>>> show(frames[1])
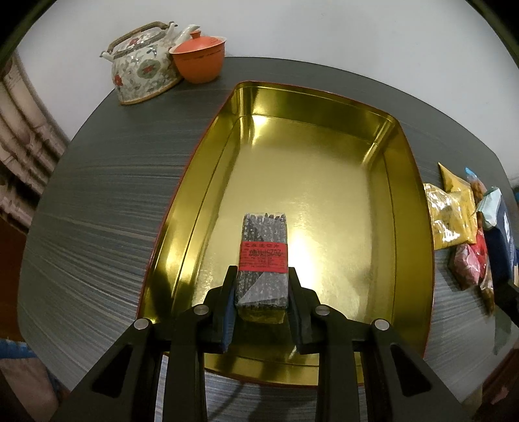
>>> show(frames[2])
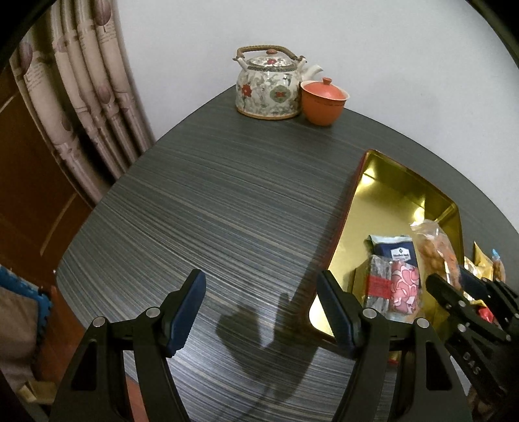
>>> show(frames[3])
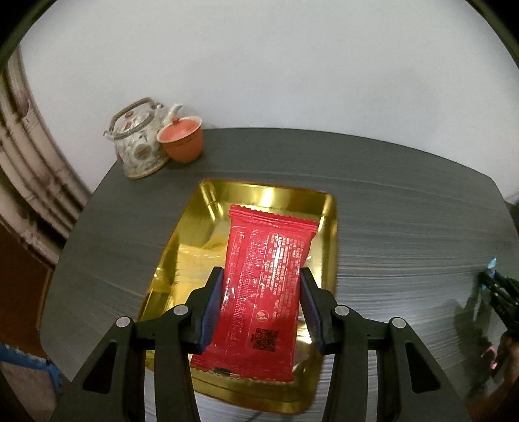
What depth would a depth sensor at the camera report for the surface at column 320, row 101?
333 millimetres
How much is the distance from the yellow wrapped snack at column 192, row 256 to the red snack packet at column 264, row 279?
86 millimetres
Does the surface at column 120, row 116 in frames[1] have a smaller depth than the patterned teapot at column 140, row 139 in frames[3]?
yes
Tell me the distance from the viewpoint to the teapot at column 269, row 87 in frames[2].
276 millimetres
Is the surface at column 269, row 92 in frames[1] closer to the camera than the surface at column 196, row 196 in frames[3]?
yes
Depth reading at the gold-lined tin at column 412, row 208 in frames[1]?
130 millimetres
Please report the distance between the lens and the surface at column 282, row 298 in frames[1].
91 millimetres
